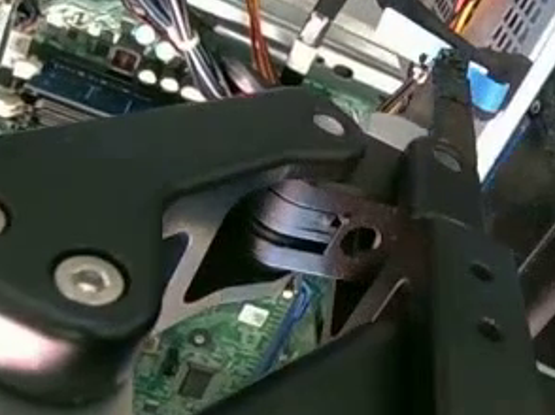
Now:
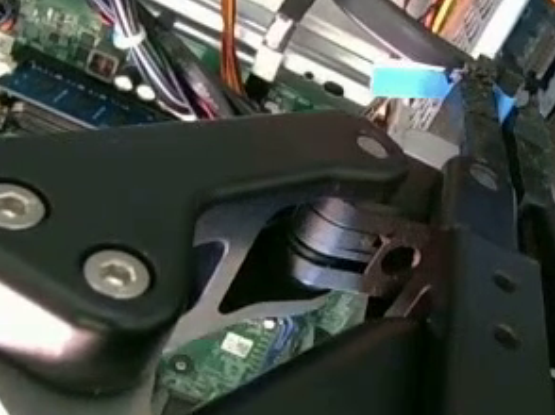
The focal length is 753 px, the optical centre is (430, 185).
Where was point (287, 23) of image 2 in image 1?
[323, 21]
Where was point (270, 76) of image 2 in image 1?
[304, 69]
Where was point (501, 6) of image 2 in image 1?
out of view
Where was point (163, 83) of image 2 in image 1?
[210, 81]
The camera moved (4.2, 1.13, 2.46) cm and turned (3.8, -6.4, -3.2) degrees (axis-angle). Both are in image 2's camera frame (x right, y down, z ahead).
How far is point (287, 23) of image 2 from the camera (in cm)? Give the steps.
Same point in image 1: (323, 21)
Lens distortion: small
Without the rotation = (323, 21) rotated by (-3.8, 6.4, 3.2) degrees = (416, 71)
Shift in x = 416 − 287 = 129 px
Pixels from centre = 416 − 430 = -14 px
Depth = (focal length × move right − pixels from centre × move ahead) ÷ shift = (753 × 4.2 − (-14) × 2.46) ÷ 129 = (3162.6 − (-34.44)) ÷ 129 = 3197.04 ÷ 129 = 24.8 cm
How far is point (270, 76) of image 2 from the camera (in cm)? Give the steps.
Same point in image 1: (304, 69)
Lens distortion: small
Without the rotation = (304, 69) rotated by (-3.8, 6.4, 3.2) degrees = (395, 116)
Shift in x = 395 − 270 = 125 px
Pixels from centre = 395 − 430 = -35 px
Depth = (focal length × move right − pixels from centre × move ahead) ÷ shift = (753 × 4.2 − (-35) × 2.46) ÷ 125 = (3162.6 − (-86.1)) ÷ 125 = 3248.7 ÷ 125 = 26.0 cm
